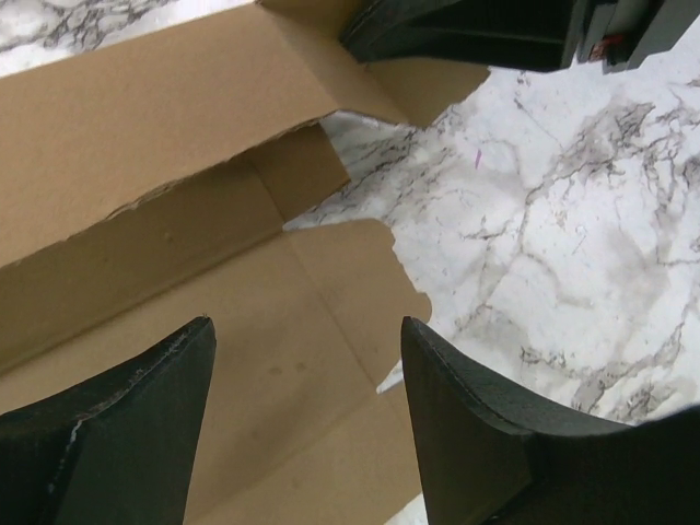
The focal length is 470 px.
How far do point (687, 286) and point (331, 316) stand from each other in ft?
0.769

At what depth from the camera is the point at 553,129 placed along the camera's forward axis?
0.296 m

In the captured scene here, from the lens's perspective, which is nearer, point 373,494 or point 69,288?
point 69,288

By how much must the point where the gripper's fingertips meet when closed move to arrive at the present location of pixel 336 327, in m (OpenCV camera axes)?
(0.007, 0.011, 0.078)

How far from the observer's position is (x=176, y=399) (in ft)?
0.351

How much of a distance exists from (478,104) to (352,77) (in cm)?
14.7

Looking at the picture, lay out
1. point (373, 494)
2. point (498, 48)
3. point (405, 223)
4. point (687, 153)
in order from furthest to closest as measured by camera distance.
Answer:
point (687, 153) > point (405, 223) > point (373, 494) > point (498, 48)

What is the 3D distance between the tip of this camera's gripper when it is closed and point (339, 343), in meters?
0.079

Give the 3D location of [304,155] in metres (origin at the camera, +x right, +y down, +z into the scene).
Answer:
(-0.023, -0.053, 0.235)

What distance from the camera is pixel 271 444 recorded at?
0.206 metres

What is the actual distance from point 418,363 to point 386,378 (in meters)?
0.113

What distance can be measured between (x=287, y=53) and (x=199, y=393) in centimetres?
9.9

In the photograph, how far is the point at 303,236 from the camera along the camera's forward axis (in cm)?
23.0

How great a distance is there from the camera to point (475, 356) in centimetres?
24.8

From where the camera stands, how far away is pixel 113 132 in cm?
12.0

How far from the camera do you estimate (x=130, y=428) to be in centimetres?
8.2

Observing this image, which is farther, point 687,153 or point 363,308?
point 687,153

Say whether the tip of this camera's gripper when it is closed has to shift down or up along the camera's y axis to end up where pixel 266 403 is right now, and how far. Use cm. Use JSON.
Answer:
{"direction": "down", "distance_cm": 4.2}

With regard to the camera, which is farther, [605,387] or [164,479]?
[605,387]

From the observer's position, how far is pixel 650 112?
0.326 meters

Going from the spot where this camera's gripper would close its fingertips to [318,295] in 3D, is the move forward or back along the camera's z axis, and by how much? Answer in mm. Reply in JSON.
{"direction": "forward", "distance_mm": 78}

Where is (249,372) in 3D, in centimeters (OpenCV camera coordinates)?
(-4.5, 4.9, 20.9)

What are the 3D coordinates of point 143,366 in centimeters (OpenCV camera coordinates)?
(-4.4, 2.2, 9.9)

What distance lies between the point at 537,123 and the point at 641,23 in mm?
167

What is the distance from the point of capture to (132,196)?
0.378 ft

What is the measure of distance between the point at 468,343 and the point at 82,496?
0.208 metres

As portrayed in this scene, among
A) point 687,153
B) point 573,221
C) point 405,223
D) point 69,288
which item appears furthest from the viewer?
point 687,153
